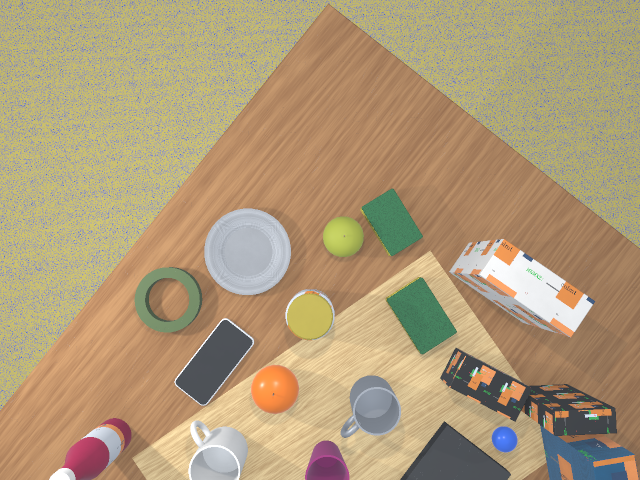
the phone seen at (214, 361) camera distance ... 1080 mm.
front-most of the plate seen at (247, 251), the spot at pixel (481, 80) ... The plate seen at (247, 251).
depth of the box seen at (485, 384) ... 1011 mm.
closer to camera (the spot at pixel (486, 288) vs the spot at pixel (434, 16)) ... The spot at pixel (486, 288).
